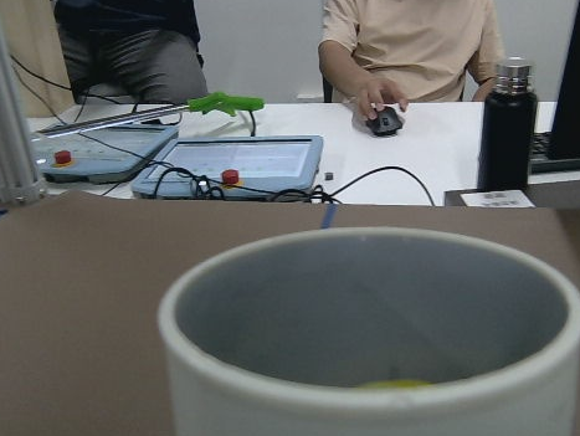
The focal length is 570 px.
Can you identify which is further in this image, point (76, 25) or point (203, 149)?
point (76, 25)

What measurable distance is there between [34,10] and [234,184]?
2.472 feet

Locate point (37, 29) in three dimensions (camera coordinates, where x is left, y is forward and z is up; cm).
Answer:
(57.7, 132.5, 43.3)

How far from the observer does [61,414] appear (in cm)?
43.4

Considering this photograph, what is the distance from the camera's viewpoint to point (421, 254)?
0.149 m

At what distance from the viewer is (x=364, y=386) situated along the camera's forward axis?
15.6 centimetres

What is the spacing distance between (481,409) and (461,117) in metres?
1.180

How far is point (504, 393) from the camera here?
84 millimetres

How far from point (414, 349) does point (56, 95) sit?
1.418m

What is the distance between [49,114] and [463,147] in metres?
0.972

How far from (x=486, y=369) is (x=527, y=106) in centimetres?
65.6

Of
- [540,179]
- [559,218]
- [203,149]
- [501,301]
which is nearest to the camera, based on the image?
[501,301]

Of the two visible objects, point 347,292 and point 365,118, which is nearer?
point 347,292

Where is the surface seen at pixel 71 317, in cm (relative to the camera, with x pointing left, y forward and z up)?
(19.7, 53.4, -8.9)

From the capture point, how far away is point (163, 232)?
0.651m

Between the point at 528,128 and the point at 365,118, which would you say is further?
the point at 365,118

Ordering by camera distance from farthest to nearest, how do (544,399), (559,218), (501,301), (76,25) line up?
(76,25) > (559,218) > (501,301) > (544,399)

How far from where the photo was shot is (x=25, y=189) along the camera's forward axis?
0.725 metres

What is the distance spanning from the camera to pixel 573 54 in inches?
23.33

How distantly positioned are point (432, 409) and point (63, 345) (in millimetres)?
474

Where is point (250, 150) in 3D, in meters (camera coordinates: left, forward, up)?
(0.072, 1.038, 0.122)

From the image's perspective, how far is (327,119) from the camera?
4.040 feet

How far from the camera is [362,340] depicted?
0.510 feet
